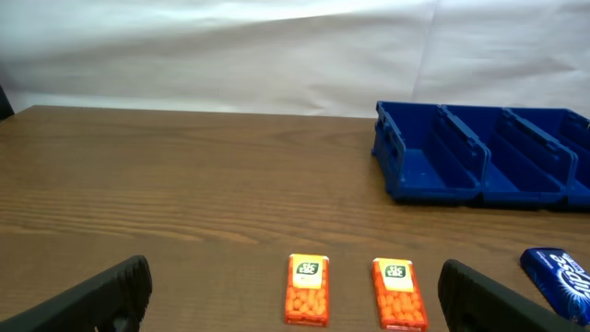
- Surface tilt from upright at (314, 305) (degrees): 83 deg
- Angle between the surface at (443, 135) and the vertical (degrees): 1 deg
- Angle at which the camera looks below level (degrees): 33 deg
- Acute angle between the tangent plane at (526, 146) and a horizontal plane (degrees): 88 deg
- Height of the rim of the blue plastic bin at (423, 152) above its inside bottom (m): 0.080 metres
